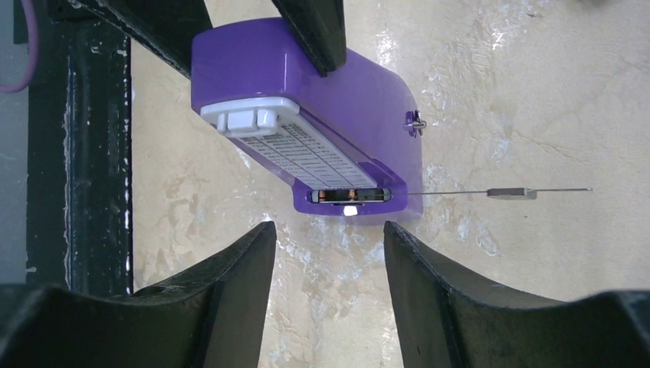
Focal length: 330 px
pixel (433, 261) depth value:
3.8 inches
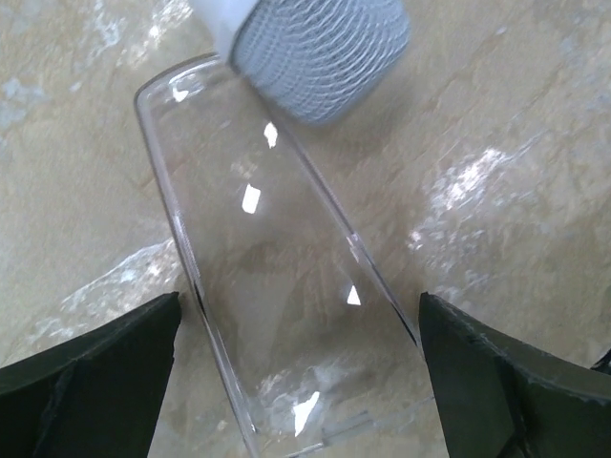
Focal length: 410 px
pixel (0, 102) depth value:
5.5 inches
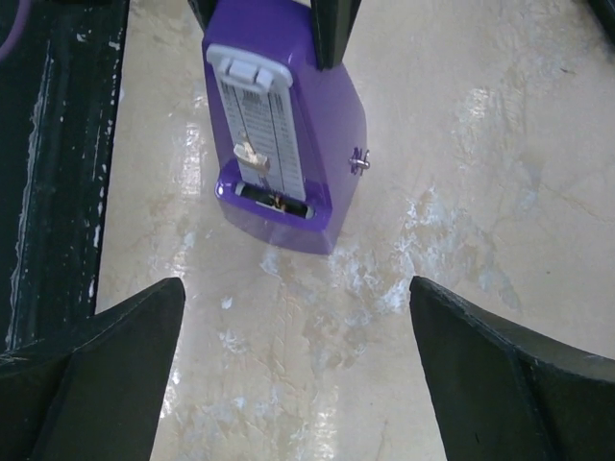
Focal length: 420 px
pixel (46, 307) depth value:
13.0 inches
